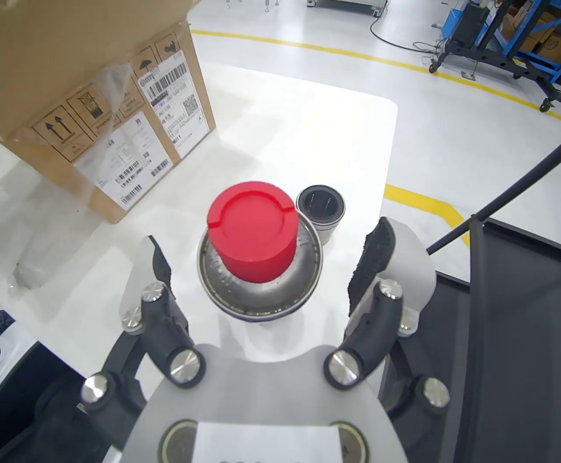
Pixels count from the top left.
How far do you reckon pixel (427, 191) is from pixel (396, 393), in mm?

The distance separating pixel (427, 191) and pixel (396, 393) is roughly 1299 mm.

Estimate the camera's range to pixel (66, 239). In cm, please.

The estimated depth of pixel (66, 239) from the camera is 29.0 cm.

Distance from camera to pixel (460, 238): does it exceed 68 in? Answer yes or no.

No.

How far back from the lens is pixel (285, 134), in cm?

In this image, the depth of pixel (285, 134) is roughly 36.5 cm.

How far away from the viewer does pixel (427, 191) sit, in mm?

The camera sees pixel (427, 191) at a depth of 1065 mm.

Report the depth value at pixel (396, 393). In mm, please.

Pixel (396, 393) sits 66 mm from the camera.

